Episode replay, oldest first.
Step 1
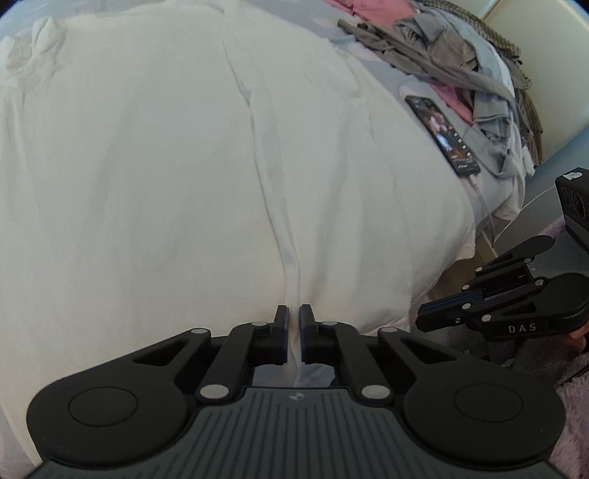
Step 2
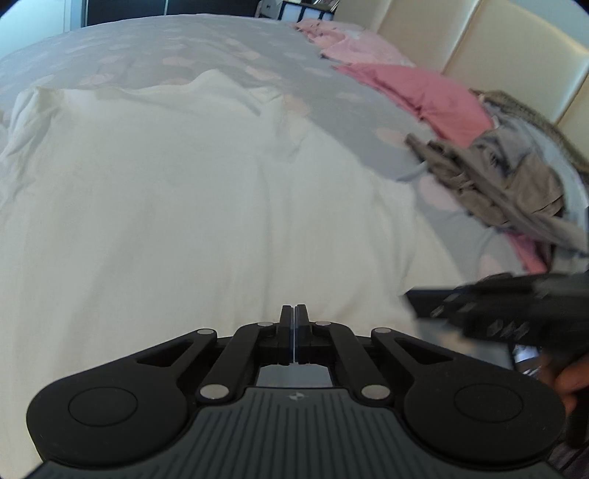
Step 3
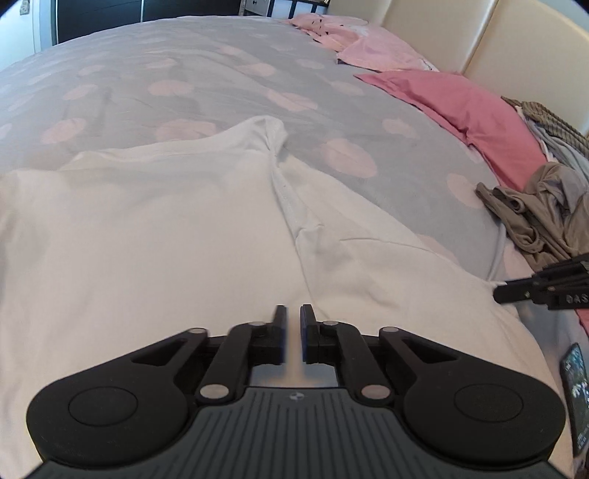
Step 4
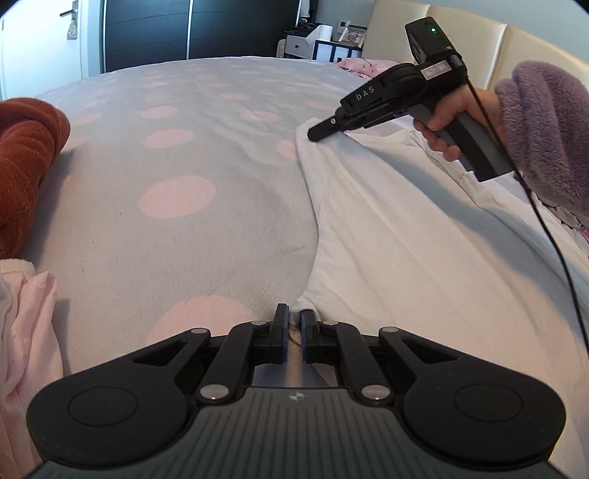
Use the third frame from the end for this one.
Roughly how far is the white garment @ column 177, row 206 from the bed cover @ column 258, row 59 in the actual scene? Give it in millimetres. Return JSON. {"result_mm": 520}
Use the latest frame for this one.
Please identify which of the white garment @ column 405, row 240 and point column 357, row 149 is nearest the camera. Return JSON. {"result": "white garment @ column 405, row 240"}
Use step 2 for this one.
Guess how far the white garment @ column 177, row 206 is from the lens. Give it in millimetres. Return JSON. {"result_mm": 212}
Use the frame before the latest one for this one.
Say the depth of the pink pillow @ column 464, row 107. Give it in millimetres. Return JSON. {"result_mm": 465}
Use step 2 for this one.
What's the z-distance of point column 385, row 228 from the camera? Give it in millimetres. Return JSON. {"result_mm": 259}
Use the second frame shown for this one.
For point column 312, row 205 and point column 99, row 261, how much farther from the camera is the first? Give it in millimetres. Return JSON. {"result_mm": 91}
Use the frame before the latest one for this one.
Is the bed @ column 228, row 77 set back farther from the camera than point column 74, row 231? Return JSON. {"result": true}
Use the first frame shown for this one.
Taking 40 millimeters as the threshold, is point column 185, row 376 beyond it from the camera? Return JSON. {"result": true}
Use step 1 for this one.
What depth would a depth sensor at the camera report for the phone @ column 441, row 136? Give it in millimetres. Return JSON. {"result_mm": 354}
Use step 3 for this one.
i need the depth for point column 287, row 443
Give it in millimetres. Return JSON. {"result_mm": 43}
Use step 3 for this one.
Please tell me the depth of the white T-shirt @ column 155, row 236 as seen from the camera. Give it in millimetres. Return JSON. {"result_mm": 181}
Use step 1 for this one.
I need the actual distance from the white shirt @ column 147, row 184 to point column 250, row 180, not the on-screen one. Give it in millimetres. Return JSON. {"result_mm": 82}
